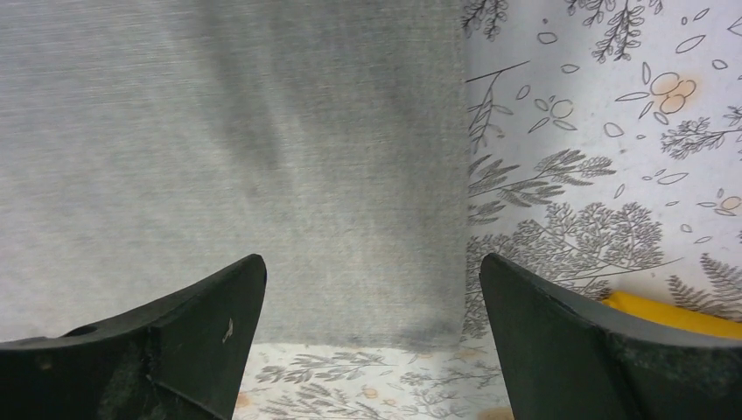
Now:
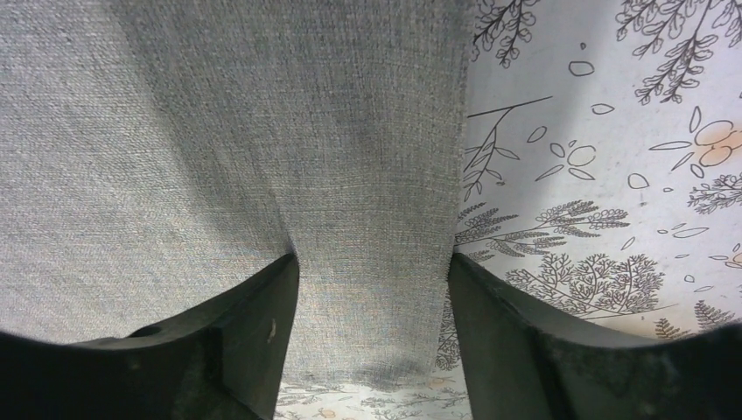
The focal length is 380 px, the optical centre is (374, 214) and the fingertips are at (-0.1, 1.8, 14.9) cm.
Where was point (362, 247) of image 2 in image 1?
[396, 198]
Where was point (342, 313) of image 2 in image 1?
[382, 268]
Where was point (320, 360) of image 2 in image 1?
[363, 321]
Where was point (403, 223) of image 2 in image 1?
[427, 173]
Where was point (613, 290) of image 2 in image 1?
[618, 243]
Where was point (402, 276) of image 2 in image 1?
[429, 225]
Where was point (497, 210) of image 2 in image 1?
[501, 161]
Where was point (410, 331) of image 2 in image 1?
[440, 286]
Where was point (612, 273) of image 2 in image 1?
[612, 223]
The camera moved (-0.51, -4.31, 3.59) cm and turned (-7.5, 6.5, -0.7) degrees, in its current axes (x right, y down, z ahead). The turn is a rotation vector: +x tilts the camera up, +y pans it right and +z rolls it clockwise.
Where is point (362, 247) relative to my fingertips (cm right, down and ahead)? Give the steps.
In image 1: (396, 198)
Lens distortion: small
Corrected for the turn = (396, 198) rotated by (7.5, -6.5, 0.7) degrees = (353, 148)
Shift in y = 148 − 247 = -99 px
Pixels from centre = 148 − 214 = -66 px
Depth = (focal length × move down − pixels from centre × move ahead) / shift = (380 × (-4.31) − (-66) × 3.59) / (-99) = (-1637.8 − (-236.94)) / (-99) = -1400.86 / (-99) = 14.2 cm
Right of the camera = (x − centre x) × depth / focal length = (362 − 374) × 14.2 / 380 = -0.4 cm
Down from the camera = (y − centre y) × depth / focal length = (247 − 214) × 14.2 / 380 = 1.2 cm
From the fingertips = (right, down, depth) − fingertips = (-0.4, 1.2, 14.2) − (-0.1, 1.8, 14.9) = (-0.3, -0.6, -0.7) cm
Would closing now pinch that exact spot? maybe
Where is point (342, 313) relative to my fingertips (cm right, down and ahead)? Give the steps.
In image 1: (382, 268)
Lens distortion: small
Corrected for the turn = (382, 268) rotated by (7.5, -6.5, 0.7) degrees = (339, 218)
Shift in y = 218 − 313 = -95 px
Pixels from centre = 218 − 214 = 4 px
Depth = (focal length × move down − pixels from centre × move ahead) / shift = (380 × (-4.31) − 4 × 3.59) / (-95) = (-1637.8 − 14.36) / (-95) = -1652.16 / (-95) = 17.4 cm
Right of the camera = (x − centre x) × depth / focal length = (342 − 374) × 17.4 / 380 = -1.5 cm
Down from the camera = (y − centre y) × depth / focal length = (313 − 214) × 17.4 / 380 = 4.5 cm
From the fingertips = (right, down, depth) − fingertips = (-1.5, 4.5, 17.4) − (-0.1, 1.8, 14.9) = (-1.4, 2.7, 2.5) cm
Would closing now pinch that exact spot? no
